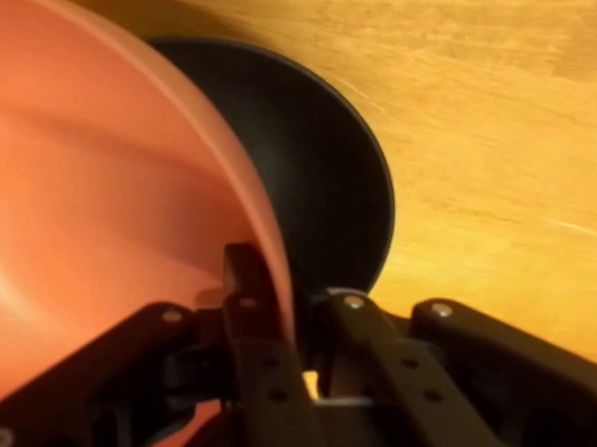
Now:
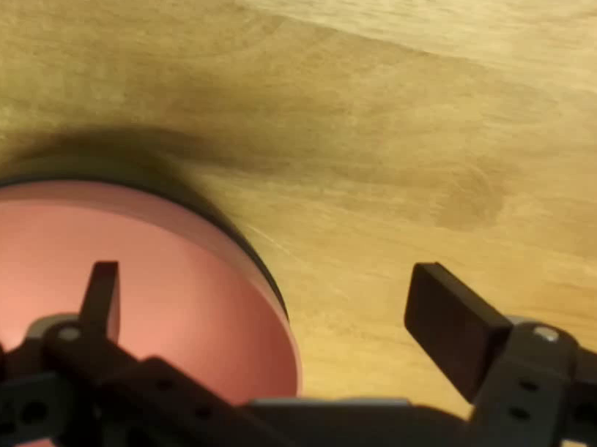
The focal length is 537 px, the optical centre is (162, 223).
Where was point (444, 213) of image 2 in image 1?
[563, 60]
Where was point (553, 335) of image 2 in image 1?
on the gripper
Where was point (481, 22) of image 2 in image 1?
out of view
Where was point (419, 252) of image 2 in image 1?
[531, 109]
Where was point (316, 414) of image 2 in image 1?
on the gripper
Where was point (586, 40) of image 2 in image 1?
out of view
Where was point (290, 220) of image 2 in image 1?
[387, 73]
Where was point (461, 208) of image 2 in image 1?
[584, 52]
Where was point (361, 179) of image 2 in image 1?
[469, 20]
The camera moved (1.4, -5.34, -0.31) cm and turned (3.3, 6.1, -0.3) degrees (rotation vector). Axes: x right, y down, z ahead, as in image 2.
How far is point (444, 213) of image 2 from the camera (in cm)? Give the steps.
In image 1: (563, 60)
Lens distortion: small
Corrected for the turn = (563, 60) rotated by (-3.3, -6.1, 0.3) degrees = (476, 105)
Parallax in y = 105 - 213 = -108 px
Pixels from centre = 105 - 223 = -118 px
Depth = (focal length × move down - pixels from centre × move ahead) / parallax = (537 × (-5.34) - (-118) × (-0.31)) / (-108) = (-2867.58 - 36.58) / (-108) = -2904.16 / (-108) = 26.9 cm
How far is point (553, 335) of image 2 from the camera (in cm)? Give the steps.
In image 1: it moves with the camera, so can't triangulate
Depth ≈ 11.5 cm
